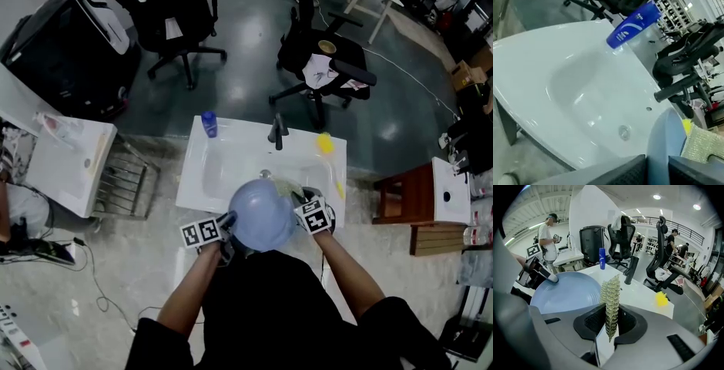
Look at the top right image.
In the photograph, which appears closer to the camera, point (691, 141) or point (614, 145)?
point (691, 141)

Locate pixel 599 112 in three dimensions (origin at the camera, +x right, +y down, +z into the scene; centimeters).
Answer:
(-2.9, 6.0, 37.4)

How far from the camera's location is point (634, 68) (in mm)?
411

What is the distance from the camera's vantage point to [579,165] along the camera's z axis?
17.3 centimetres

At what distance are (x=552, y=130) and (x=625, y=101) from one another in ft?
0.902

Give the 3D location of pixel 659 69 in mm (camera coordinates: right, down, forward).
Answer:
(393, -190, 877)

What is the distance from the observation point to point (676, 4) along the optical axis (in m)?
3.986

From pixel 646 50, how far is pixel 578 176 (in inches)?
97.58

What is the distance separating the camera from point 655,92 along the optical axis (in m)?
0.434

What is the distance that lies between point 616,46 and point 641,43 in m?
2.075

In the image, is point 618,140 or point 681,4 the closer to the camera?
point 618,140

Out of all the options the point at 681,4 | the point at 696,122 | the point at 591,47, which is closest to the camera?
the point at 591,47

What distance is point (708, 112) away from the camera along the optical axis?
3.750m

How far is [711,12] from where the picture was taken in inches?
130.25

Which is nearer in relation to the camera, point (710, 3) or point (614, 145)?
point (614, 145)

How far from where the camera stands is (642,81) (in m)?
0.418

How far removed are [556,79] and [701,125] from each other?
173.44 inches

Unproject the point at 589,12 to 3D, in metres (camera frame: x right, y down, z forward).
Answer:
(-0.277, -0.928, 1.316)

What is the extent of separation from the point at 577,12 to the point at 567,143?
1.366m

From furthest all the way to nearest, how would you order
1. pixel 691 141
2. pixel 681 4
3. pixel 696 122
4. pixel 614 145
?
pixel 681 4 > pixel 696 122 > pixel 614 145 > pixel 691 141

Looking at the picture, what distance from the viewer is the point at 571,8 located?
1127 millimetres

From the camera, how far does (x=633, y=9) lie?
90.0 centimetres

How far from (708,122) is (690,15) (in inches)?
189.86
